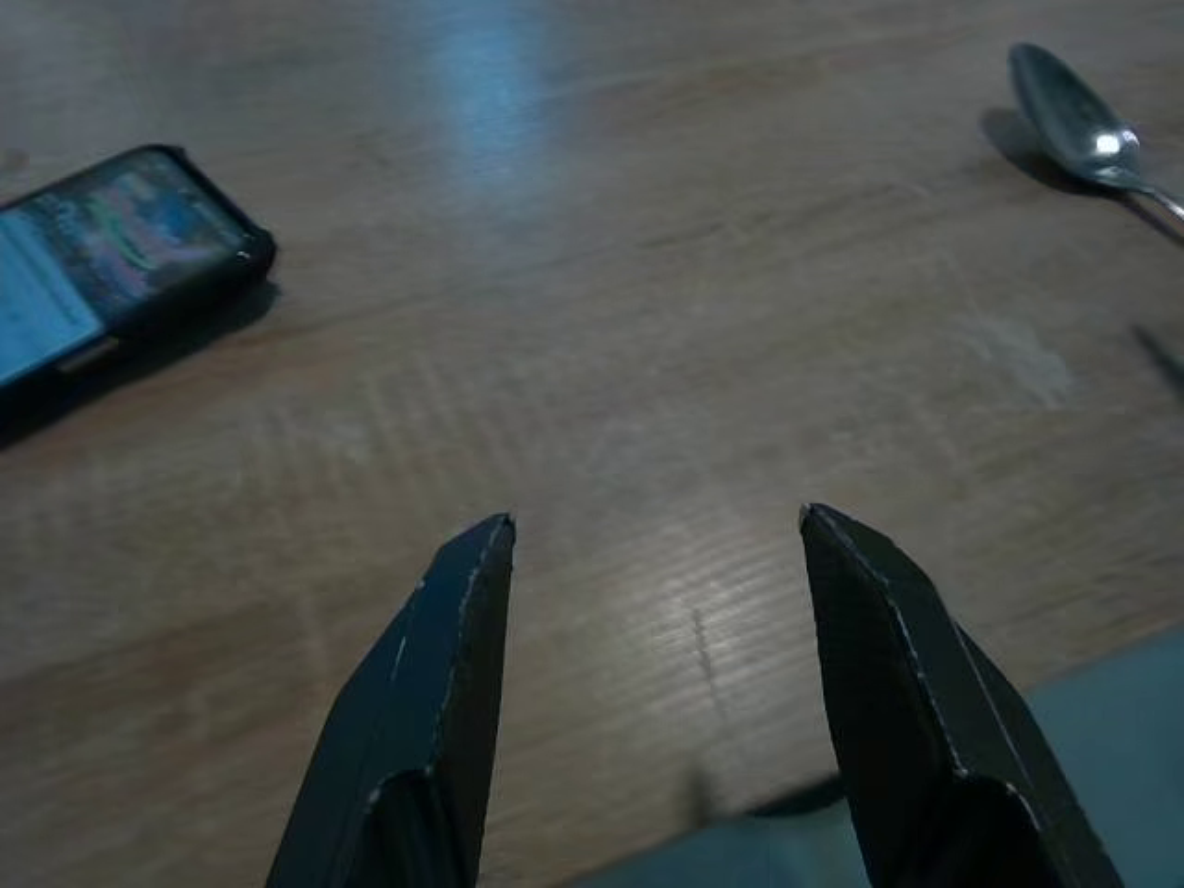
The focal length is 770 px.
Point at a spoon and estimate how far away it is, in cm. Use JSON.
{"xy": [1086, 137], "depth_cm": 27.5}
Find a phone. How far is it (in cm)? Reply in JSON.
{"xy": [130, 245], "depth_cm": 20.9}
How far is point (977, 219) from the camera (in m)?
0.26
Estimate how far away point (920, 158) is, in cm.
27.9
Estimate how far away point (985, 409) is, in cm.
21.7
